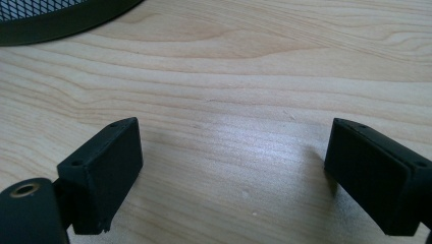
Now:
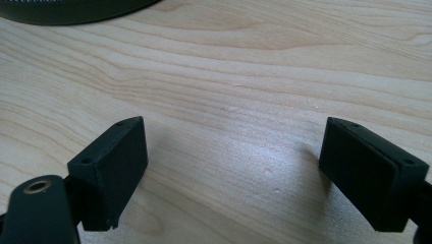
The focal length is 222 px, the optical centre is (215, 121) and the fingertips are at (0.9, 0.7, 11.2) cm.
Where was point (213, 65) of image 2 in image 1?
[184, 79]
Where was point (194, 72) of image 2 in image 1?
[164, 88]
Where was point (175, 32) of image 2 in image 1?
[144, 45]
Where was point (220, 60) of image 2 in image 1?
[192, 73]
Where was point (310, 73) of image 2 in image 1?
[286, 81]
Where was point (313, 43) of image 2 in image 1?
[288, 48]
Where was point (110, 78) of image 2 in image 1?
[75, 101]
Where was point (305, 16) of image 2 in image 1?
[279, 20]
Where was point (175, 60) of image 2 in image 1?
[144, 76]
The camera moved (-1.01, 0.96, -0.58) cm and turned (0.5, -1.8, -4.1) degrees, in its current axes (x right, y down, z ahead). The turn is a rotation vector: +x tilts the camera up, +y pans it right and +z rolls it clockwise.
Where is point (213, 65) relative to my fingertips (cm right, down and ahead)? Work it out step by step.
Match in image 1: (184, 79)
Lens distortion: small
Corrected for the turn = (184, 79) rotated by (-0.5, 1.8, 4.1) degrees = (194, 79)
Disparity in x = 194 - 213 = -19 px
Pixels from centre = 194 - 215 = -21 px
Depth = (focal length * move right - pixels from centre * move ahead) / disparity = (222 * (-1.01) - (-21) * (-0.58)) / (-19) = (-224.22 - 12.18) / (-19) = -236.4 / (-19) = 12.4 cm
Right of the camera = (x - centre x) * depth / focal length = (213 - 215) * 12.4 / 222 = -0.1 cm
Down from the camera = (y - centre y) * depth / focal length = (65 - 121) * 12.4 / 222 = -3.1 cm
From the fingertips = (right, down, depth) - fingertips = (-0.1, -3.1, 12.4) - (0.9, 0.7, 11.2) = (-1.0, -3.8, 1.2) cm
Would the fingertips close on that exact spot? no
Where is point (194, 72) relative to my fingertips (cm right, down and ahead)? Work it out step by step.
Match in image 1: (164, 88)
Lens distortion: small
Corrected for the turn = (164, 88) rotated by (-0.5, 1.8, 4.1) degrees = (174, 87)
Disparity in x = 174 - 194 = -20 px
Pixels from centre = 174 - 215 = -41 px
Depth = (focal length * move right - pixels from centre * move ahead) / disparity = (222 * (-1.01) - (-41) * (-0.58)) / (-20) = (-224.22 - 23.78) / (-20) = -248 / (-20) = 12.4 cm
Right of the camera = (x - centre x) * depth / focal length = (194 - 215) * 12.4 / 222 = -1.2 cm
Down from the camera = (y - centre y) * depth / focal length = (72 - 121) * 12.4 / 222 = -2.7 cm
From the fingertips = (right, down, depth) - fingertips = (-1.2, -2.7, 12.4) - (0.9, 0.7, 11.2) = (-2.1, -3.4, 1.2) cm
Would the fingertips close on that exact spot? no
